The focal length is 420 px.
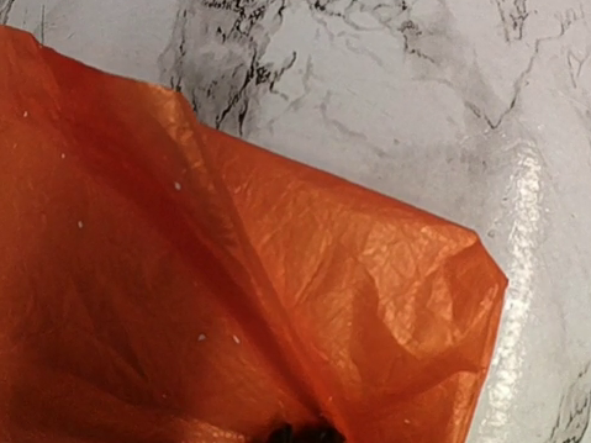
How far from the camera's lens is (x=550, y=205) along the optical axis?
9.8 cm

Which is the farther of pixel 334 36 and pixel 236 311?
pixel 334 36

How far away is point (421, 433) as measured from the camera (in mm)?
82

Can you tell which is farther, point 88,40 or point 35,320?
point 88,40

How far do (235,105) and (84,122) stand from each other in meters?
0.04

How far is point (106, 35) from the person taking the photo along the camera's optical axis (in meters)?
0.12

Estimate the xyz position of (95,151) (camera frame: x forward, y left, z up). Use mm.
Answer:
(102, 53, 19)

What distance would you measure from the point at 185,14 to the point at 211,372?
109 millimetres

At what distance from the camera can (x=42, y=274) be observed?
9.8 cm

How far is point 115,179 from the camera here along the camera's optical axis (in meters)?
0.10

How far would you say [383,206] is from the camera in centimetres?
9.1

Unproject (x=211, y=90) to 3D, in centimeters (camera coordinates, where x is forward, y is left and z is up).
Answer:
(11.5, 2.4, 3.8)

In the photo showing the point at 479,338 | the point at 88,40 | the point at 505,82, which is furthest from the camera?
the point at 88,40

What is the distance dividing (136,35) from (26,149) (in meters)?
0.05

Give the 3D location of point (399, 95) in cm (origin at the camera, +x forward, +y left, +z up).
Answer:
(10.9, -2.8, 3.5)

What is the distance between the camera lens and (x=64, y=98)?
106 mm

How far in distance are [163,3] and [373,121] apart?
0.08 meters

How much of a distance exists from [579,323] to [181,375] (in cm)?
10.3

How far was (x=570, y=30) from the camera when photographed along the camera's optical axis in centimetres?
10.6

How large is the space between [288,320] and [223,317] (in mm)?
15

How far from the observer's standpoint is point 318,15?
0.12m

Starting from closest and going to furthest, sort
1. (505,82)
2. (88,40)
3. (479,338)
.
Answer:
(479,338) → (505,82) → (88,40)

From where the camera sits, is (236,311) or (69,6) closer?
(236,311)
